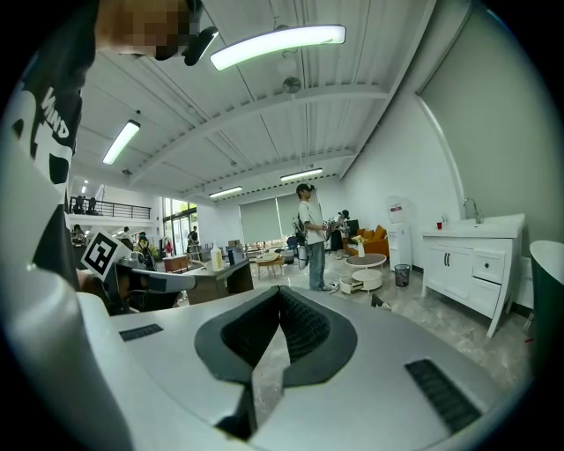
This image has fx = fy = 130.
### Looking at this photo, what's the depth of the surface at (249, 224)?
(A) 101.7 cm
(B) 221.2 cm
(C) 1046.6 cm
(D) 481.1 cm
D

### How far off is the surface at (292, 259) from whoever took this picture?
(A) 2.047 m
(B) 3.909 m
B

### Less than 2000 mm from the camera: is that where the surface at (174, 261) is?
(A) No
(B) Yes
A

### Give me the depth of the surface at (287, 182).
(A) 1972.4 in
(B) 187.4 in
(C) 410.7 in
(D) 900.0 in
B

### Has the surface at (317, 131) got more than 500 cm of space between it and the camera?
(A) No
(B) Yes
A

